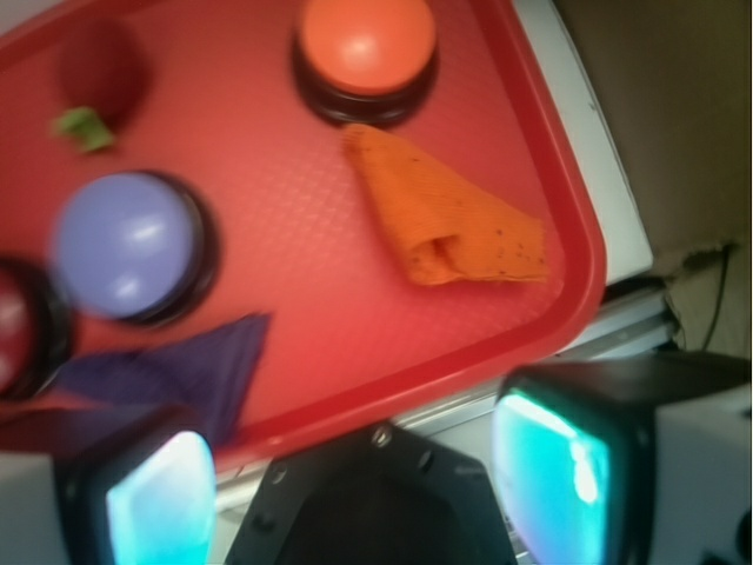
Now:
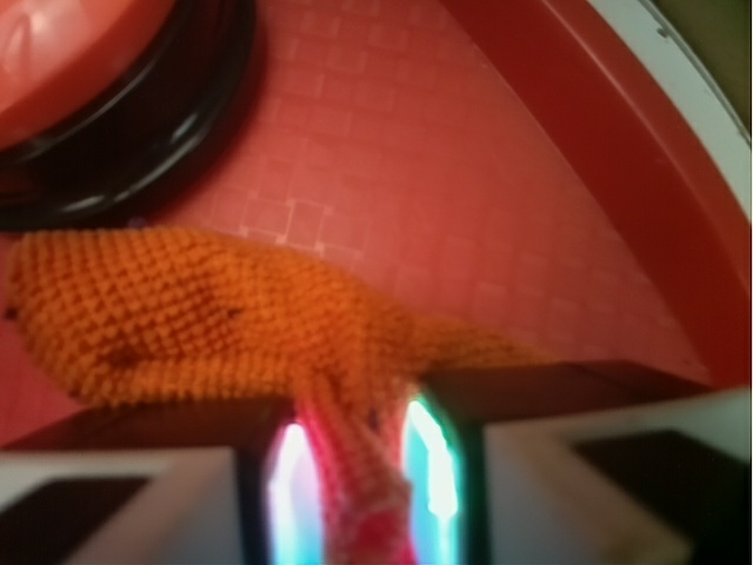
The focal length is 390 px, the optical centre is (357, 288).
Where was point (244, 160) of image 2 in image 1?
[415, 120]
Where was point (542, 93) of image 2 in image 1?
[527, 124]
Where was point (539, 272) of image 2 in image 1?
[509, 188]
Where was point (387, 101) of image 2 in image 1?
[471, 112]
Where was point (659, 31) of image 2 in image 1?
[590, 105]
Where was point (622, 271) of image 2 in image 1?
[540, 196]
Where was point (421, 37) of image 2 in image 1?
[490, 90]
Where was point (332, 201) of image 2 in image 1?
[443, 144]
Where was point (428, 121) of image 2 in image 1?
[484, 124]
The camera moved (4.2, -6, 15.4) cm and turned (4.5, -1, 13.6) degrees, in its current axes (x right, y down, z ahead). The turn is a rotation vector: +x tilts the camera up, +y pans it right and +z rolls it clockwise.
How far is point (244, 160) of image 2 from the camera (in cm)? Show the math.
Same point in image 1: (415, 120)
Lens distortion: small
With the camera's turn undone = (415, 120) rotated by (-4.5, 1, -13.6) degrees = (384, 145)
Disparity in x = 384 - 244 = 140 px
Pixels from centre = 384 - 357 = 27 px
Depth = (focal length * move right - pixels from centre * move ahead) / disparity = (390 * 4.2 - 27 * 15.4) / 140 = (1638 - 415.8) / 140 = 1222.2 / 140 = 8.7 cm
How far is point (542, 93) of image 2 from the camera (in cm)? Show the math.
Same point in image 1: (527, 124)
Lens distortion: too large to triangulate
Depth by eye: about 8.3 cm
